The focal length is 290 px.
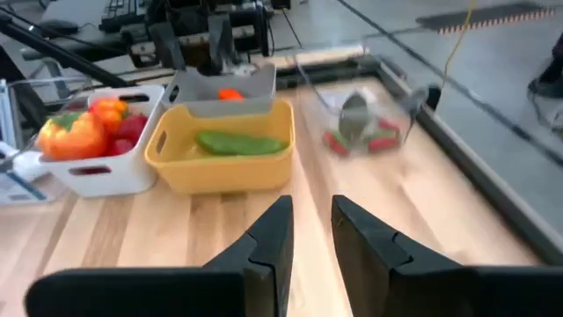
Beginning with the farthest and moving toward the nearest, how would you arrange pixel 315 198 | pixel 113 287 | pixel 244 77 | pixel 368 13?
pixel 368 13
pixel 244 77
pixel 315 198
pixel 113 287

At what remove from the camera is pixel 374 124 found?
0.489 m

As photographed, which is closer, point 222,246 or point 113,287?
point 113,287

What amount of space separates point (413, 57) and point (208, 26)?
8.936ft

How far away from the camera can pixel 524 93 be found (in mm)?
2123

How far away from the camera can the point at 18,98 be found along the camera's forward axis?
1.694 ft

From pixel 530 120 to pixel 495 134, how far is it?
32.8cm

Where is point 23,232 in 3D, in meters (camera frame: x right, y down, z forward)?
(-0.376, 0.102, 0.402)

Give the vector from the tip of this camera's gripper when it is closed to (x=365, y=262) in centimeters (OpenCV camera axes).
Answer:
(0.9, 0.8, -3.7)

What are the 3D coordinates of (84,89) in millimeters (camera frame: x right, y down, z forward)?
(-410, -144, 572)

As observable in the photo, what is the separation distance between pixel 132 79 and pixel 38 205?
34.7cm

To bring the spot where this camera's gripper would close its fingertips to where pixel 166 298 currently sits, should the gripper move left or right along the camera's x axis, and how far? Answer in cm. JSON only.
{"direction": "left", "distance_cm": 2.6}

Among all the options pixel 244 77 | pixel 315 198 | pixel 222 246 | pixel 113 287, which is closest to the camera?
pixel 113 287

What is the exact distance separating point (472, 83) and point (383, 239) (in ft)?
8.942

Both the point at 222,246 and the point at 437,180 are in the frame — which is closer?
the point at 222,246

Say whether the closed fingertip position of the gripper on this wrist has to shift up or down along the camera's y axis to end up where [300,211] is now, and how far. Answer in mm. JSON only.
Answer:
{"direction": "down", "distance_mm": 53}

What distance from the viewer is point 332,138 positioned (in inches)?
19.44

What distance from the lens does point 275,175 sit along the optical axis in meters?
0.399

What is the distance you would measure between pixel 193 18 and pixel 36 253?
0.379 m

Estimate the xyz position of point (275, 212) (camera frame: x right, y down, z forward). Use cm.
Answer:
(-0.3, 1.6, 8.8)

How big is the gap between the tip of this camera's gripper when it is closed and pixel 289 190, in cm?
32.0

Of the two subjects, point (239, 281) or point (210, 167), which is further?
point (210, 167)

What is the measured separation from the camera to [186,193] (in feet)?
1.380

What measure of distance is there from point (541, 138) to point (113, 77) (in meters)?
2.251

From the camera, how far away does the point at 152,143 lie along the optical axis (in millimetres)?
402

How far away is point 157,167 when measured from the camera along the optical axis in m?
0.371

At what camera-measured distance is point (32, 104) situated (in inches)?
21.22
